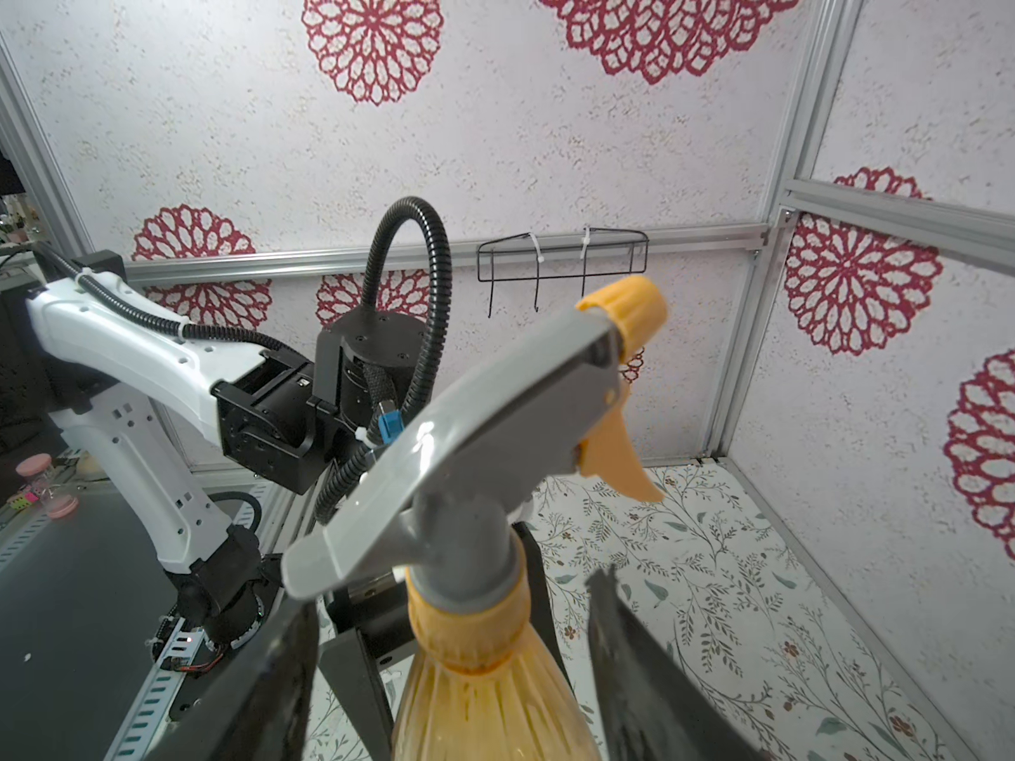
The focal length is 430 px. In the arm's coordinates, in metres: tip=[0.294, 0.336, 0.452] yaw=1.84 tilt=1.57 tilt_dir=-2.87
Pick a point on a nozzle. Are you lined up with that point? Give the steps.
Nozzle: pixel (497, 422)
Going straight down, the gripper lands at: (457, 615)
Gap right in the image ≈ 0.010 m
Gap up in the image ≈ 0.010 m
Image right, in the arm's axes = (cos(yaw), sin(yaw)) = (cos(1.84), sin(1.84)) = (-0.266, 0.964)
Image up, in the arm's axes = (-sin(yaw), cos(yaw)) = (-0.964, -0.266)
Move = gap right × image right + gap up × image up = 0.010 × (-0.266, 0.964) + 0.010 × (-0.964, -0.266) = (-0.012, 0.007) m
Goal = tip + move = (0.294, 0.336) + (-0.012, 0.007) = (0.282, 0.343) m
Distance to move = √((-0.012)² + 0.007²) = 0.014 m
Lined up (within 0.02 m)? 0.014 < 0.02, so yes
